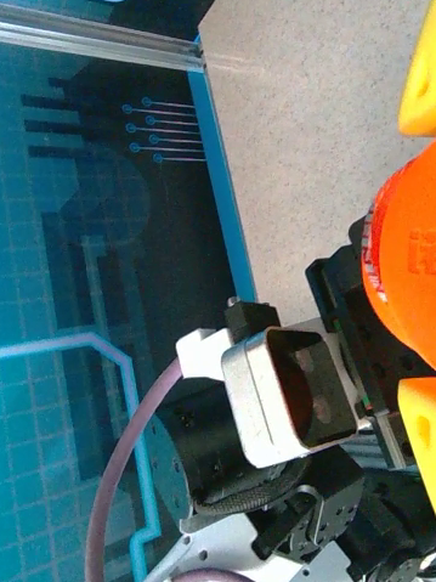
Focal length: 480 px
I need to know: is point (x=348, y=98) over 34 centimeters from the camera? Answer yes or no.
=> Yes
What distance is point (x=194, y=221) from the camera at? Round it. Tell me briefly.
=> The scene depth at point (x=194, y=221) is 83 centimeters.
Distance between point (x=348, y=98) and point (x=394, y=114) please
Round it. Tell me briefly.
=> Between point (x=348, y=98) and point (x=394, y=114), the distance is 8 centimeters.
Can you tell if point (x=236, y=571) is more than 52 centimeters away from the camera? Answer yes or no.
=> No
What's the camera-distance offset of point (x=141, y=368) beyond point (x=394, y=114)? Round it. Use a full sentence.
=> Along the depth axis, point (x=141, y=368) lies beyond point (x=394, y=114) by 23 centimeters.
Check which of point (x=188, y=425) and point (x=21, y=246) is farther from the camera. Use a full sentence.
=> Between point (x=21, y=246) and point (x=188, y=425), the one that lies farther from the camera is point (x=21, y=246).
